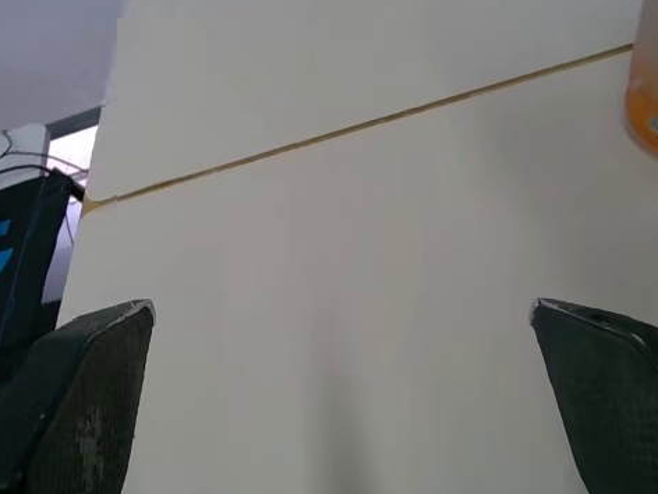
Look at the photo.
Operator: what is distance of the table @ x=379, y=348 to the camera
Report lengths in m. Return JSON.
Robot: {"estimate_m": 0.206}
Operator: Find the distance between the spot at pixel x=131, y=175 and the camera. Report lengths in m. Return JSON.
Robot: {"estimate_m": 0.315}
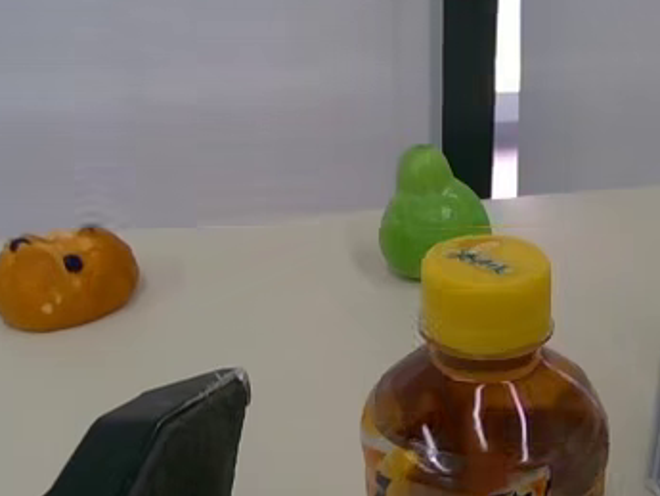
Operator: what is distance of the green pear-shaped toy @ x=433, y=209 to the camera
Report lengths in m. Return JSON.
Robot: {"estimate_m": 0.482}
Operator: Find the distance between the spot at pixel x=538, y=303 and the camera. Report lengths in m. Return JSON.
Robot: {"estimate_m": 0.160}
